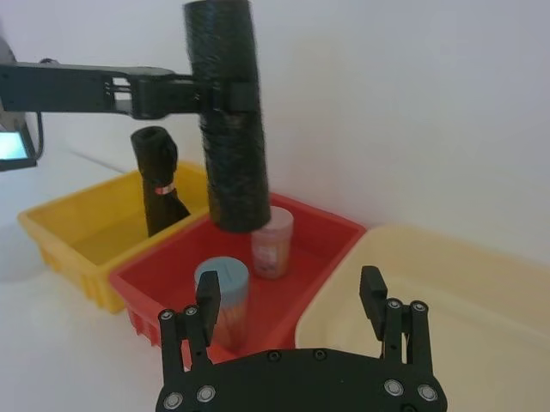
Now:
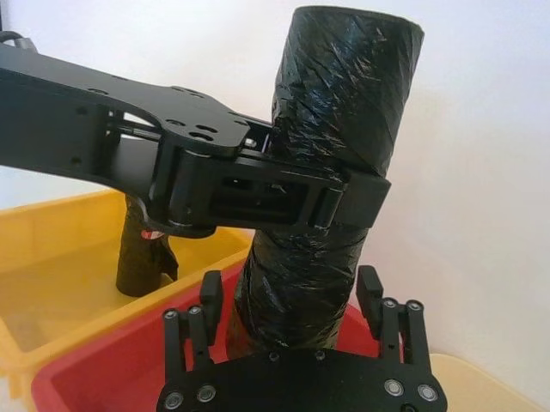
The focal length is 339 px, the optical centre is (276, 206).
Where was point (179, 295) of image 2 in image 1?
[189, 225]
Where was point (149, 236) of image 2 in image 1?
[162, 191]
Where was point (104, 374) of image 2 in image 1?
[151, 279]
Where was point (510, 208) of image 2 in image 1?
[403, 104]
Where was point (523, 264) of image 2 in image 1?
[424, 143]
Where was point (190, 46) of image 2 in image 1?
[159, 50]
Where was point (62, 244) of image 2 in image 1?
[103, 219]
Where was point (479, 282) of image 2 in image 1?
[402, 166]
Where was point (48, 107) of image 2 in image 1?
[85, 84]
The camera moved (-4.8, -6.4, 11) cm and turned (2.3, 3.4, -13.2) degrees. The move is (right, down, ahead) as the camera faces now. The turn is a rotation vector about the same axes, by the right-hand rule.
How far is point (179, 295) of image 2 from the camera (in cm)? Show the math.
Match in image 1: (189, 225)
Lens distortion: small
With the camera's turn undone = (189, 225) rotated by (-2.3, -3.4, 13.2) degrees = (164, 216)
Shift in y = 216 − 295 = -79 px
Pixels from centre = 216 − 206 = 10 px
Depth = (focal length × move down − pixels from centre × move ahead) ÷ shift = (339 × (-6.4) − 10 × 11) ÷ (-79) = (-2169.6 − 110) ÷ (-79) = -2279.6 ÷ (-79) = 28.9 cm
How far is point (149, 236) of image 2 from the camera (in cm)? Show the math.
Match in image 1: (162, 191)
Lens distortion: small
With the camera's turn undone = (162, 191) rotated by (-2.3, -3.4, 13.2) degrees = (145, 176)
Shift in y = 176 − 236 = -60 px
Pixels from centre = 176 − 206 = -30 px
Depth = (focal length × move down − pixels from centre × move ahead) ÷ shift = (339 × (-6.4) − (-30) × 11) ÷ (-60) = (-2169.6 − (-330)) ÷ (-60) = -1839.6 ÷ (-60) = 30.7 cm
